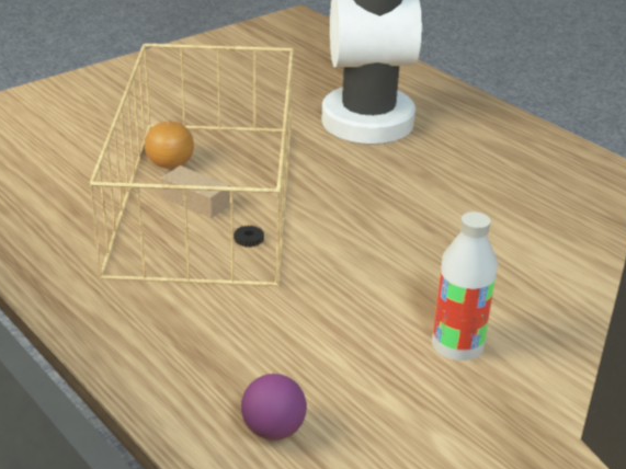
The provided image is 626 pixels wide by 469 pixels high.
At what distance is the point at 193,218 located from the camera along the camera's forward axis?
1381 millimetres

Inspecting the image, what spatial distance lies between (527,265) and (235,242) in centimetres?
37.4

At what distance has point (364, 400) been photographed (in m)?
1.100

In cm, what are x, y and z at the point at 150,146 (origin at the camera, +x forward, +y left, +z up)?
(145.3, 23.0, 12.5)

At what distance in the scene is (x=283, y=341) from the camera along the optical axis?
117.6cm

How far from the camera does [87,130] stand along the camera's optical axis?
62.02 inches

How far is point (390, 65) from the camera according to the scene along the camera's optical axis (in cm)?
153.2

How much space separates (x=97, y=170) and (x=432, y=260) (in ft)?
1.428

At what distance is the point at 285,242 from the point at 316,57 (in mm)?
581

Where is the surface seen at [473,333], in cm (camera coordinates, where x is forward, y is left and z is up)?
(114.0, -17.5, -10.9)

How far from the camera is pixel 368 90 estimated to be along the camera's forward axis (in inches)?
60.85

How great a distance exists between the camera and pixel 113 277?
1258mm

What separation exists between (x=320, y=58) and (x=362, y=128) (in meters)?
0.316

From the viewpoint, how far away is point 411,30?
1487 millimetres

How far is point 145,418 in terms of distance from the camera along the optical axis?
3.496 feet

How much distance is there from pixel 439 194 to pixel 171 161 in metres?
0.380

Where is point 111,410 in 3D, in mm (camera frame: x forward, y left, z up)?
(1073, 211, -184)

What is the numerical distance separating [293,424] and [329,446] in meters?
0.052
